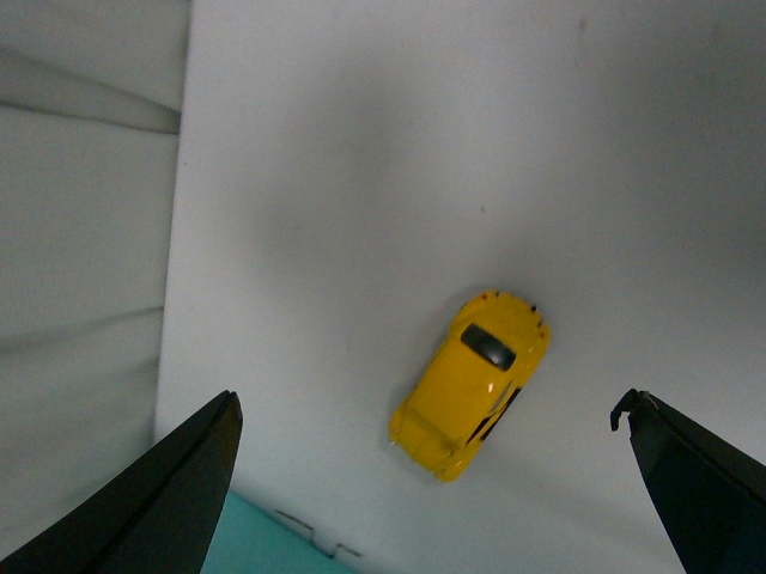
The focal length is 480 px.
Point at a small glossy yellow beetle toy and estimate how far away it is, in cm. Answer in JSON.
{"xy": [469, 385], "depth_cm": 21.6}
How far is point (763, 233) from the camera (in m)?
0.191
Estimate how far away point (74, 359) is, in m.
0.312
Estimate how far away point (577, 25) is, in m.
0.211
